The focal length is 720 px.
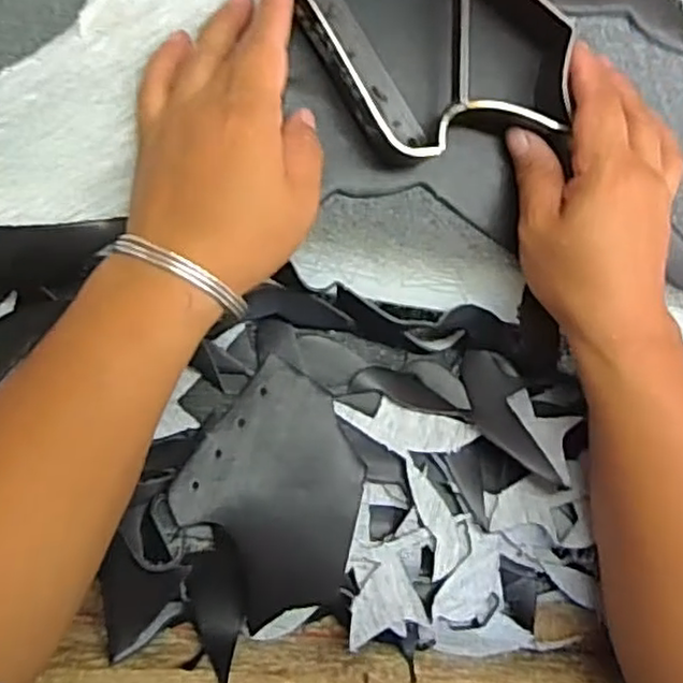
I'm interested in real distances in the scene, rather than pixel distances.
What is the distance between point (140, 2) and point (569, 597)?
391mm

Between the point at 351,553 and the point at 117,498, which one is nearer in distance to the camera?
the point at 117,498

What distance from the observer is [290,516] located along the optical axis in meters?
0.393

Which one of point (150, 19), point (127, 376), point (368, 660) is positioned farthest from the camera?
point (368, 660)

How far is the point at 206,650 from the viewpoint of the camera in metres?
0.376

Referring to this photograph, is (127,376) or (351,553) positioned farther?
(351,553)

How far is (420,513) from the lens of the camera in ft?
1.314

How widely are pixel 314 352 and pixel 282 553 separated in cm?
11.0

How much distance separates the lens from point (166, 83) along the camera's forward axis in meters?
0.341

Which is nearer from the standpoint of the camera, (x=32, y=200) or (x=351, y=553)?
(x=32, y=200)

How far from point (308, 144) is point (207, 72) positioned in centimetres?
5.6

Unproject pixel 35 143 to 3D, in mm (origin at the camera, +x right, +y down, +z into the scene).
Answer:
(-148, -96, 349)

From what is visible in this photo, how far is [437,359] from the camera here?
42.1 cm

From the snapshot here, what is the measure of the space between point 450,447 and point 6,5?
322 millimetres

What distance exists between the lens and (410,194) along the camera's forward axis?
38.5cm

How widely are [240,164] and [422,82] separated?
0.134 meters

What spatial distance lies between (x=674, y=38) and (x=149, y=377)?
1.111 feet

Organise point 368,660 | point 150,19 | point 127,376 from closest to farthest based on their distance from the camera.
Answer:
1. point 127,376
2. point 150,19
3. point 368,660

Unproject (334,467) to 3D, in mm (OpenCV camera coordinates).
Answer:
(-4, 70, 400)

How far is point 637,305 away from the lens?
341 millimetres

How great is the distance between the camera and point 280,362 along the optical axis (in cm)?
40.4

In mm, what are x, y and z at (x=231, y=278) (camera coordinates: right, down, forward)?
(-48, -27, 314)

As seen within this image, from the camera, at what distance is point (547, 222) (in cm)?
34.9
